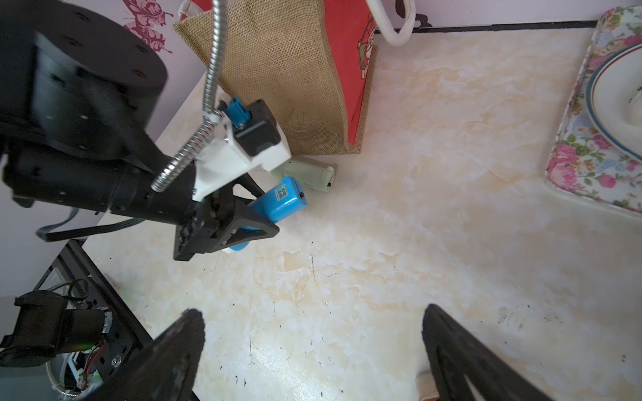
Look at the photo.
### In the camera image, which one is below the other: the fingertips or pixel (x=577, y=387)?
pixel (x=577, y=387)

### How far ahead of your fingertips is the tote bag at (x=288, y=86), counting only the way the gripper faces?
271 millimeters

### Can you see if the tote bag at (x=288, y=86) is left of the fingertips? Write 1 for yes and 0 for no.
1

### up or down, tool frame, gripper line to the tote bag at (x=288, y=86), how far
72 millimeters up

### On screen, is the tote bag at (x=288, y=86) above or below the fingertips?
above

